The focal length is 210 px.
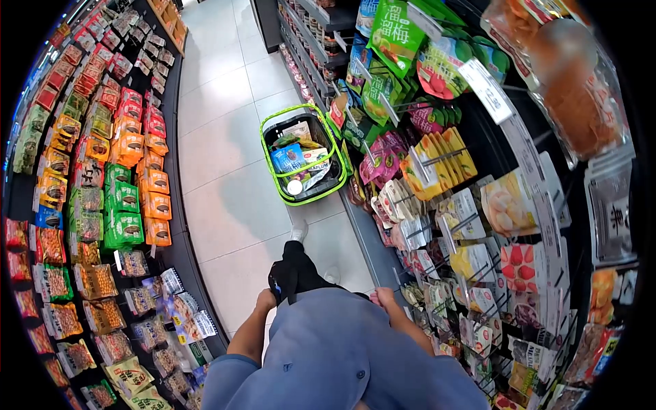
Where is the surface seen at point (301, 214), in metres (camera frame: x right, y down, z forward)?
(-0.166, 0.060, 1.436)

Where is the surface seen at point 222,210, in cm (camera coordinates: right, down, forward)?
(-78.6, 3.7, 146.8)

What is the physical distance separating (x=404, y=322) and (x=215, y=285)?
4.270ft

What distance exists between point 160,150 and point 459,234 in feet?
6.506

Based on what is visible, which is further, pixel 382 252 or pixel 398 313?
pixel 382 252

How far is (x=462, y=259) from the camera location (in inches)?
23.97

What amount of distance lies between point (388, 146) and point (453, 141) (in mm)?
333

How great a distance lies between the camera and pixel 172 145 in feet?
4.645

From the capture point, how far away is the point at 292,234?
1354 mm

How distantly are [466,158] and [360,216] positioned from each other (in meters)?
0.827

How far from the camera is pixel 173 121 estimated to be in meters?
1.446

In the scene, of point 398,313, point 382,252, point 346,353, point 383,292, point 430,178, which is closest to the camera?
point 346,353

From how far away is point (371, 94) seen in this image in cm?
71.2

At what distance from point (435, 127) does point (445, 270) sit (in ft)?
2.411

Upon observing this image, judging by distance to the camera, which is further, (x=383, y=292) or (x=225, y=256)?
(x=225, y=256)

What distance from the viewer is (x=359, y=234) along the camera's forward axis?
1.319m

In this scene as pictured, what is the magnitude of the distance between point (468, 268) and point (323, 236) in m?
0.945

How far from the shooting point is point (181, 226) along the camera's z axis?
130.2cm

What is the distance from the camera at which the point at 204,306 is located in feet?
3.906

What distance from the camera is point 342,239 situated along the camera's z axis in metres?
1.390

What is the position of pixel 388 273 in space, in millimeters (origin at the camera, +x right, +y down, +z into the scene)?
(408, 437, 1267)

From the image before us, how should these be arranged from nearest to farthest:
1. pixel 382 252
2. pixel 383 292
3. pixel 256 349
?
pixel 256 349 < pixel 383 292 < pixel 382 252

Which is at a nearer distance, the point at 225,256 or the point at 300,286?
the point at 300,286
